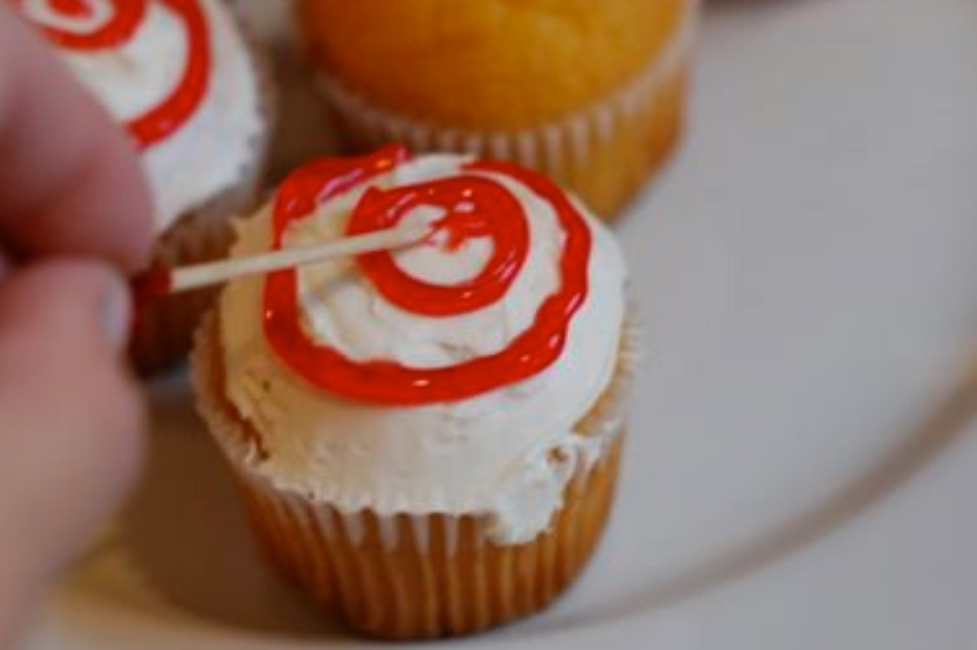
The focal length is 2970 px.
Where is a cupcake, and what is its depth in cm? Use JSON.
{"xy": [423, 392], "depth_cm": 47.4}
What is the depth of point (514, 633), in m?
0.512
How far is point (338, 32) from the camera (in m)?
0.567
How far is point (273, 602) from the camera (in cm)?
52.7
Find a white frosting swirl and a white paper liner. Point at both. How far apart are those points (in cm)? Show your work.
White frosting swirl: at (449, 436), depth ≈ 47.6 cm
White paper liner: at (358, 521), depth ≈ 48.7 cm
Difference across the image ≈ 2.1 cm
Depth difference = 48.7 - 47.6 = 1.1 cm
Total distance = √(difference across the image² + depth difference²) = √(2.1² + 1.1²) = 2.4 cm
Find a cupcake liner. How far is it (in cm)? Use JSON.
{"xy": [423, 542], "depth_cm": 48.9}
